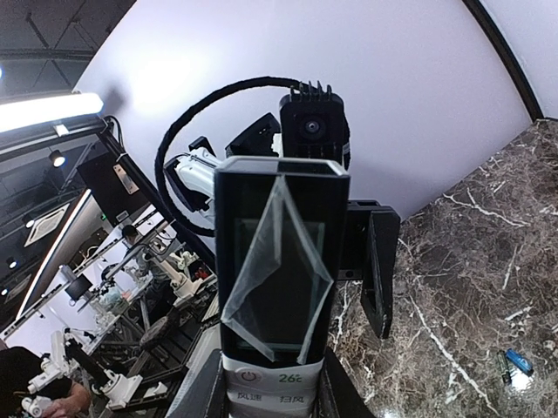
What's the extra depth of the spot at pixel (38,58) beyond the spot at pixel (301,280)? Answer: 81.0 inches.
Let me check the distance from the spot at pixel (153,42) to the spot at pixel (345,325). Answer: 32.9 inches.
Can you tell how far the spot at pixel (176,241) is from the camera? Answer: 38.7 inches.
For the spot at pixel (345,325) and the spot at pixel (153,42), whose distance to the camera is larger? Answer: The spot at pixel (153,42).
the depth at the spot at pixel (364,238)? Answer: 7.7 inches.
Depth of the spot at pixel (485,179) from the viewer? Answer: 21.6 inches.
